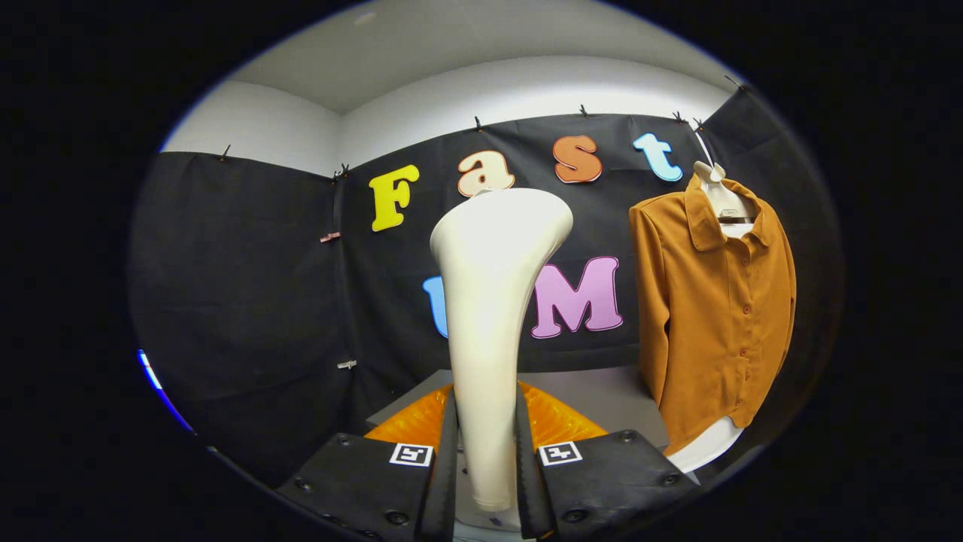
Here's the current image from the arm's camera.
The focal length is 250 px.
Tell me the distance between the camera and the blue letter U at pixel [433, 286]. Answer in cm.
100.7 cm
